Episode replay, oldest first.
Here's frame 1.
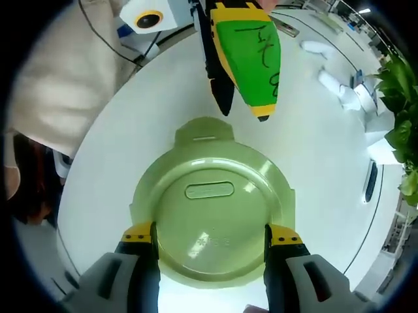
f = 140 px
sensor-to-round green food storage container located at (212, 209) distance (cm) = 12.0
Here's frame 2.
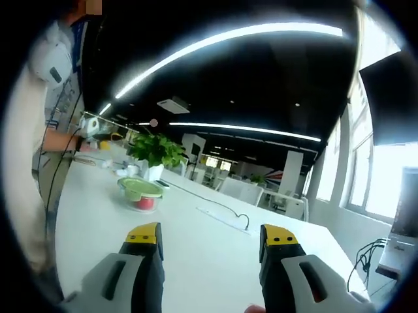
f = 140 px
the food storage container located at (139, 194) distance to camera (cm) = 34.7
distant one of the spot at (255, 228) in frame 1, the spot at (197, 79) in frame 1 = spot at (197, 79) in frame 1
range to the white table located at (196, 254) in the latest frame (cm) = 26.7
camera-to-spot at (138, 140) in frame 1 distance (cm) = 19.4
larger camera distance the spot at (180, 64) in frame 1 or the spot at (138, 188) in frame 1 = spot at (180, 64) in frame 1
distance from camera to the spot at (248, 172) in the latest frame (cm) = 505.7
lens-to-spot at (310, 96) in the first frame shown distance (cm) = 20.9
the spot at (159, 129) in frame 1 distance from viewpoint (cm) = 19.6
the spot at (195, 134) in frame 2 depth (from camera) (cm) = 548.7
